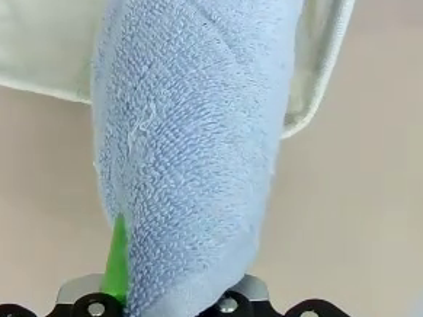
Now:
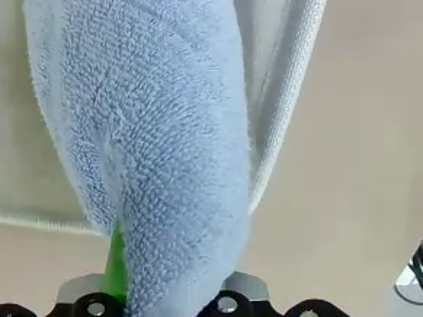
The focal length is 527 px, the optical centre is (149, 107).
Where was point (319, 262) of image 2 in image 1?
[373, 228]
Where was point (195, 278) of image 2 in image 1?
moved
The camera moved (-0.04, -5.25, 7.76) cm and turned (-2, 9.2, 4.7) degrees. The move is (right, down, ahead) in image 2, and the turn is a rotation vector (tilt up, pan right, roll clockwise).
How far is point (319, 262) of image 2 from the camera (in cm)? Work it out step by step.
Same point in image 1: (373, 228)
Lens distortion: too large to triangulate
Depth ≈ 45.5 cm
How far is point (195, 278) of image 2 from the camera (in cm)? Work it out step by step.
Same point in image 1: it moved, so can't triangulate
Depth ≈ 11.8 cm
